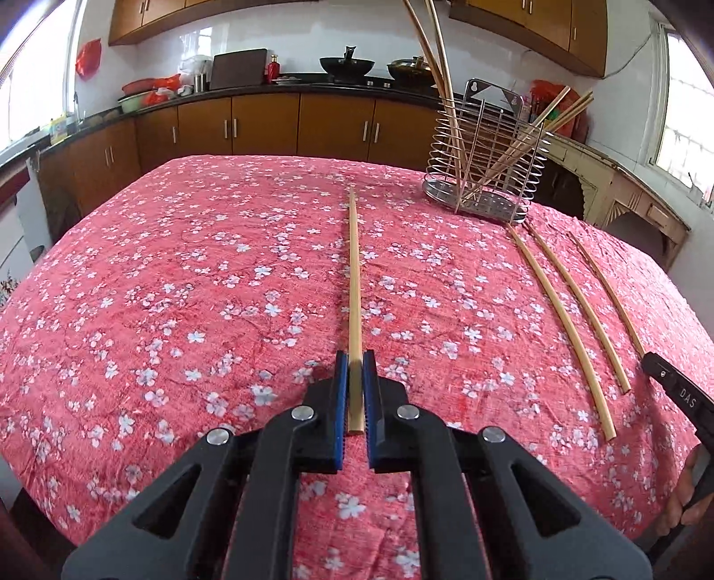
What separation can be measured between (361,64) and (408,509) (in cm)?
167.6

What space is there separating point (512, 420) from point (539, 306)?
114 millimetres

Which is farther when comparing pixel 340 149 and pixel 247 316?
pixel 340 149

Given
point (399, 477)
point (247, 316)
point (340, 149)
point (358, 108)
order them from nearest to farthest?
point (399, 477) < point (247, 316) < point (358, 108) < point (340, 149)

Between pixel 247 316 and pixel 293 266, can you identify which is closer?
pixel 247 316

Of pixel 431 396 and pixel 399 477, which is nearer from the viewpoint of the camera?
pixel 399 477

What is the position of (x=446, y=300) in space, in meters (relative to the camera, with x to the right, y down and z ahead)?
(0.061, 0.007, 0.180)

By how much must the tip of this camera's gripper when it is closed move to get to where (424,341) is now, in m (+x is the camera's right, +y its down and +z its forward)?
(0.038, -0.006, 0.020)

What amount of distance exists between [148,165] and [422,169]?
1732 millimetres

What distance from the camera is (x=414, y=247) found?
225 millimetres

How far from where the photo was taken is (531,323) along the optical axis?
0.563 ft

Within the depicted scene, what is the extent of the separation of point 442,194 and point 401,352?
0.23 meters

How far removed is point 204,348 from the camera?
0.13 metres

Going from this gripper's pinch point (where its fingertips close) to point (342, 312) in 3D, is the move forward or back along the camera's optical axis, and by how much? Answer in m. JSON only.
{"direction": "forward", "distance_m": 0.030}

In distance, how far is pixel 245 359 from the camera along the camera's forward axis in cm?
12.7

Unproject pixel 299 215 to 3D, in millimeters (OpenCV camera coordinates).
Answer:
(-53, -69, 246)

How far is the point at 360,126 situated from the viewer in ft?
3.98

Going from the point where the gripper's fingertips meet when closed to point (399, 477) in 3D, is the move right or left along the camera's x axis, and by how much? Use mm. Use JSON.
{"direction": "right", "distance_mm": 18}

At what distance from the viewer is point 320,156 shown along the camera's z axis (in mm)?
1333

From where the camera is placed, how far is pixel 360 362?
126mm

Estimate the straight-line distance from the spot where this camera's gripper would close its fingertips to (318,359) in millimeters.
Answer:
19

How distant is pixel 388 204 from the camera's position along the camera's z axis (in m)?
0.29

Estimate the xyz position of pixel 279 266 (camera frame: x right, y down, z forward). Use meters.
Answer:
(-0.054, -0.017, 0.186)

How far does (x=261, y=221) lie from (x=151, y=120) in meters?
1.75

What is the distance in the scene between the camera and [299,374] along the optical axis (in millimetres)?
126

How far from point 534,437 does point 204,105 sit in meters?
1.74

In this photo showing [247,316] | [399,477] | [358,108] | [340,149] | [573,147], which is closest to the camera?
[399,477]
